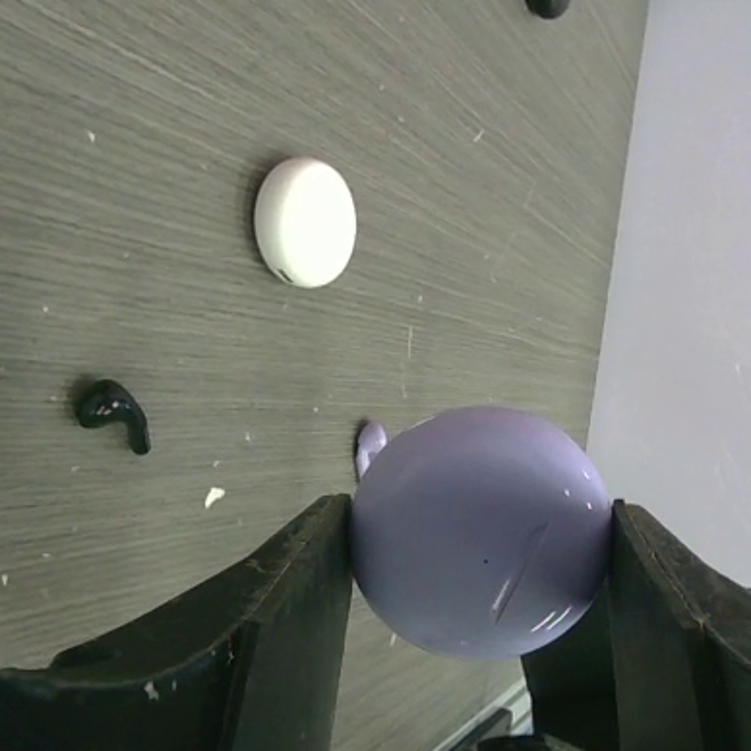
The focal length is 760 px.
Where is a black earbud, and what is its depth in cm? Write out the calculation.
Pixel: (107, 403)
Edges: (82, 395), (146, 428)
Apparent size = √((146 - 82)² + (428 - 395)²) = 72 px
True size ≈ 2.3 cm
Distance = focal length × true size / apparent size = 760 × 2.3 / 72 = 24.3 cm
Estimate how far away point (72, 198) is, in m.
0.218
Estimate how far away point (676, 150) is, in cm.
77.0
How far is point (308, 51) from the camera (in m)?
0.302
